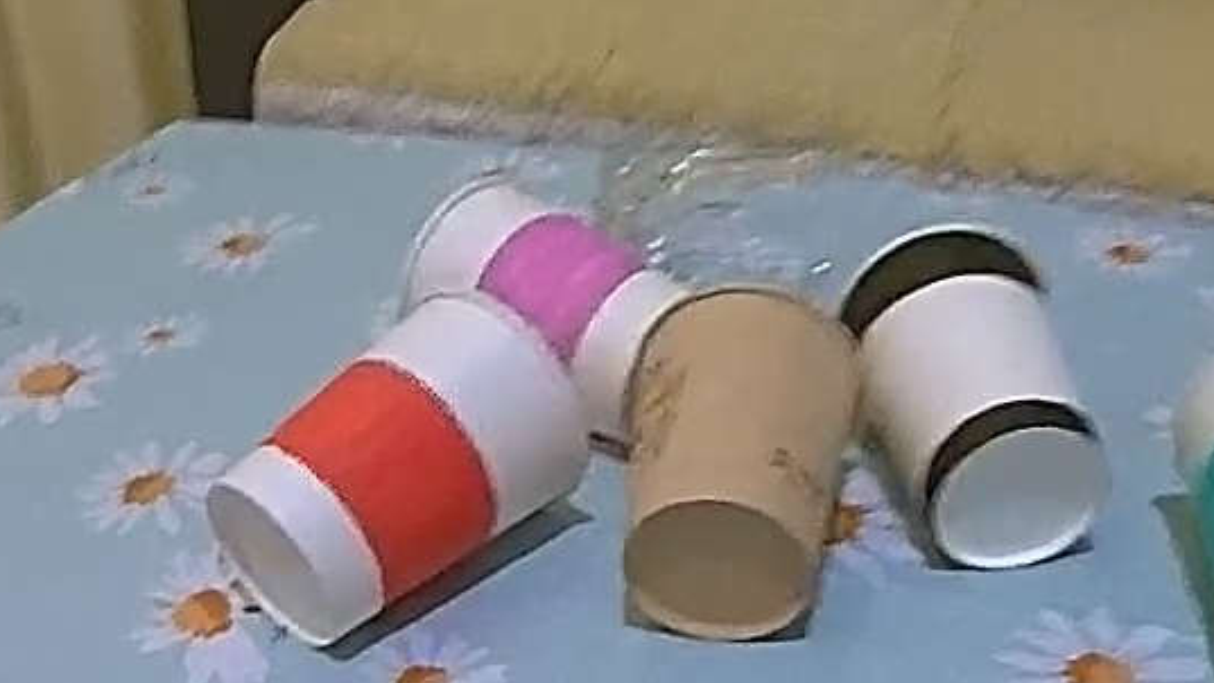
Operator: How wide is the brown paper cup at (742,381) from the gripper's point of view? Tell me briefly.
Robot: The brown paper cup at (742,381) measures 5.6 cm across.
Operator: Tell me the distance from the viewpoint to the brown paper cup at (742,381). Tell me briefly.
Robot: The depth of the brown paper cup at (742,381) is 38.0 cm.
